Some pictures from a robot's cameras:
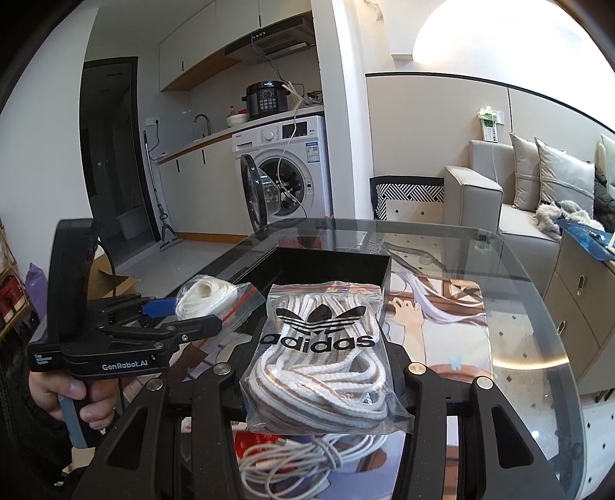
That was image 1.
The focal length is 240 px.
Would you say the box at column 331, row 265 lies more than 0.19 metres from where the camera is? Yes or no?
yes

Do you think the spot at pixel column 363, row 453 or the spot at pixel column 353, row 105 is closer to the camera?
the spot at pixel column 363, row 453

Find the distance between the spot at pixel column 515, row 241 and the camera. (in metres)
around 0.719 metres

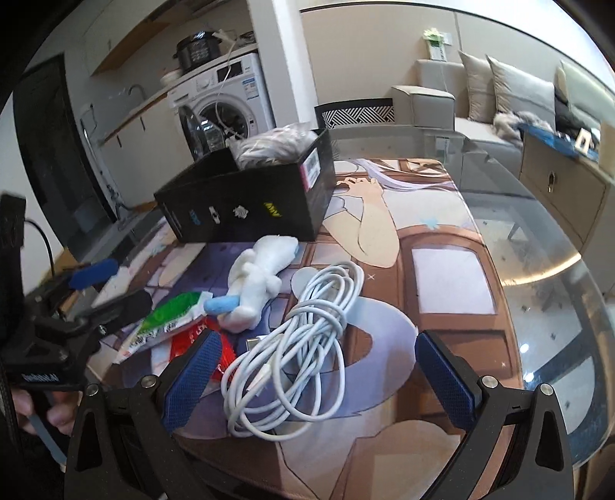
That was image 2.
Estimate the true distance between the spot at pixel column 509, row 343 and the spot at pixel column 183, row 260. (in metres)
around 0.302 metres

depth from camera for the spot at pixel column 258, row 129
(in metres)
around 1.055 metres

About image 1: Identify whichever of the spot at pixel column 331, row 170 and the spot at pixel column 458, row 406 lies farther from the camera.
the spot at pixel column 331, row 170

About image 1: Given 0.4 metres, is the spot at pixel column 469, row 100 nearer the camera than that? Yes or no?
no

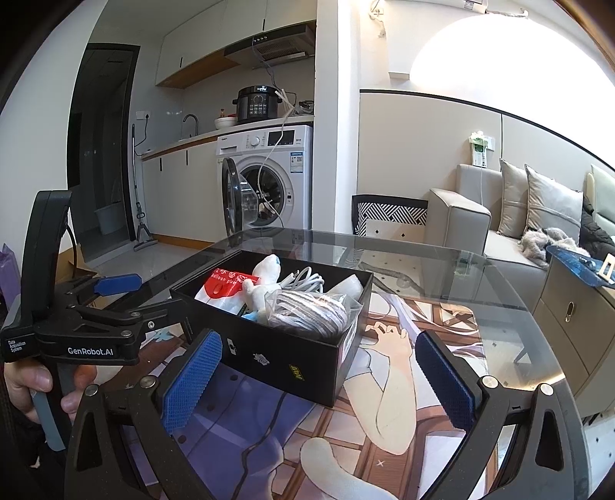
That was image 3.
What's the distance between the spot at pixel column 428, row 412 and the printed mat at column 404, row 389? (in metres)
around 0.035 metres

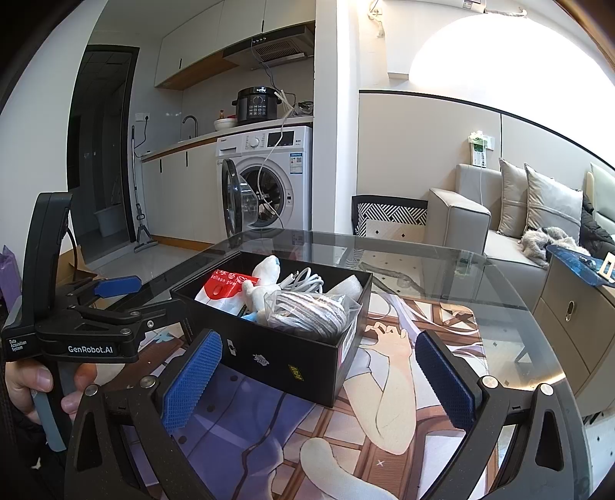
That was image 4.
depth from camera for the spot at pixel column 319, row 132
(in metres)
around 1.041 metres

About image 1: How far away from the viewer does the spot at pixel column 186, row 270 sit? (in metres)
around 1.568 metres

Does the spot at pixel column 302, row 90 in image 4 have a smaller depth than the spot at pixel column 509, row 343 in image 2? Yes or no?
no

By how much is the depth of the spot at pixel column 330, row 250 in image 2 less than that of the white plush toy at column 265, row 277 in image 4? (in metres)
0.035 metres

